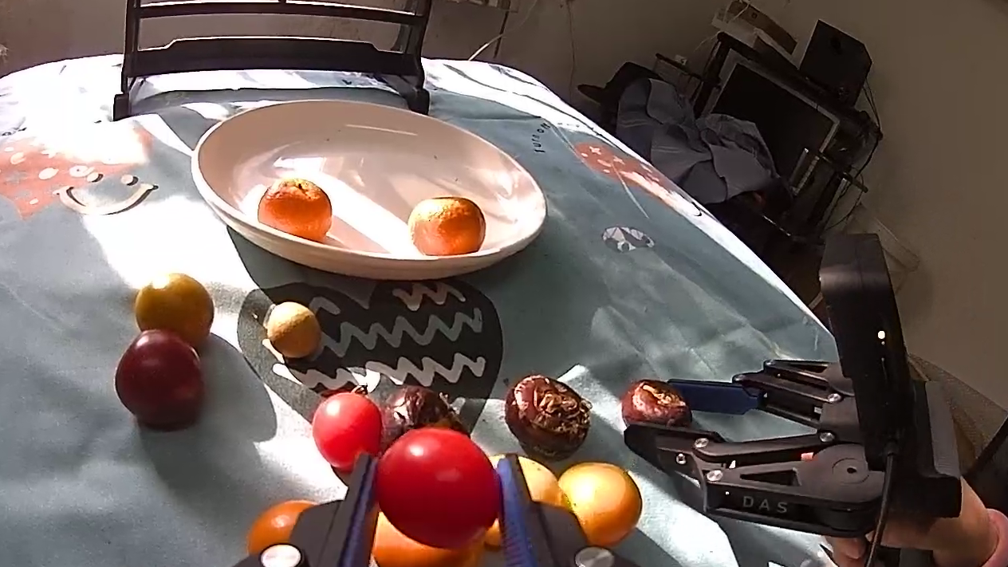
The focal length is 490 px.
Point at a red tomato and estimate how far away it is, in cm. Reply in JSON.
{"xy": [437, 489], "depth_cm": 10.5}
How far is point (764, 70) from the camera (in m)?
1.133
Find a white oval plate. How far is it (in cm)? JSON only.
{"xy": [376, 161], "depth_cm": 39.1}
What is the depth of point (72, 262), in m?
0.230
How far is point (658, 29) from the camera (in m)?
1.243
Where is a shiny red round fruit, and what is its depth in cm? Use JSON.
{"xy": [158, 373], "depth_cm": 17.1}
